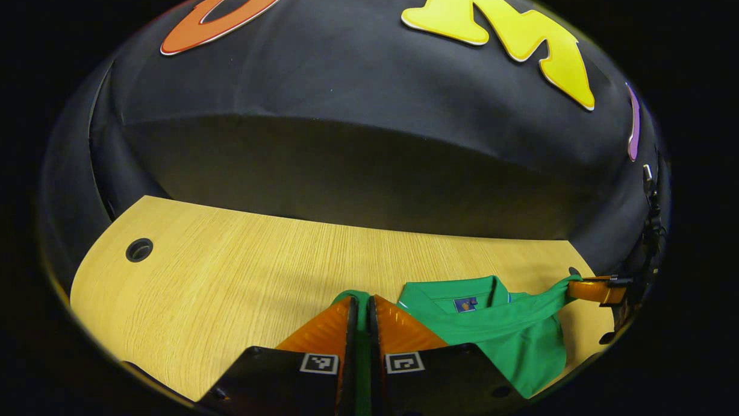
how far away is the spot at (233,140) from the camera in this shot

It's roughly 18.4 cm from the lens.

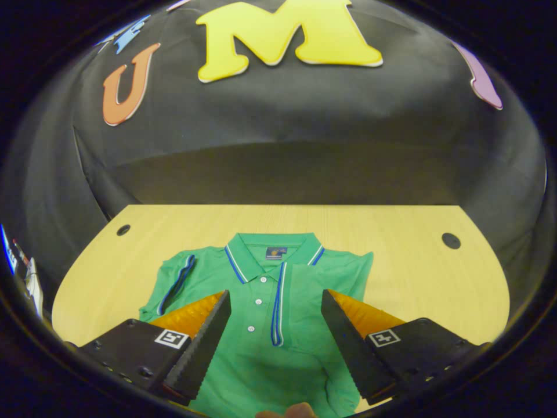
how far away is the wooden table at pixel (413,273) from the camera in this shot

It's roughly 23.6 cm from the lens.

